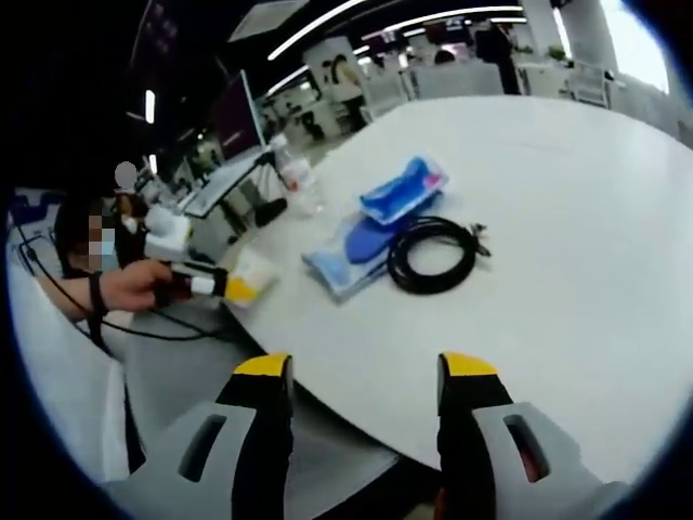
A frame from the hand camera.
Prompt: What depth does the camera see point (345,200) at? Reply in plain English.
Response: The camera is separated from point (345,200) by 46.0cm.

Prompt: What depth does the camera see point (403,178) at? Reply in plain English.
Response: The camera is separated from point (403,178) by 33.9cm.

Prompt: What depth does the camera see point (358,352) at? Reply in plain English.
Response: The camera is separated from point (358,352) by 22.7cm.

Prompt: What depth does the camera see point (278,362) at? Reply in plain English.
Response: The camera is separated from point (278,362) by 9.1cm.

Prompt: What depth does the camera see point (386,336) at? Reply in plain English.
Response: The camera is separated from point (386,336) by 22.9cm.

Prompt: What depth does the camera see point (405,273) at? Reply in plain English.
Response: The camera is separated from point (405,273) by 26.0cm.

Prompt: Where along the depth axis is point (403,237), counting from the camera? Reply in plain English.
Response: Relative to the camera, point (403,237) sits at a depth of 29.2cm.

Prompt: Distance of point (278,362) relative to point (405,273)? Reply in plain English.
Response: Point (405,273) and point (278,362) are 19.4cm apart.

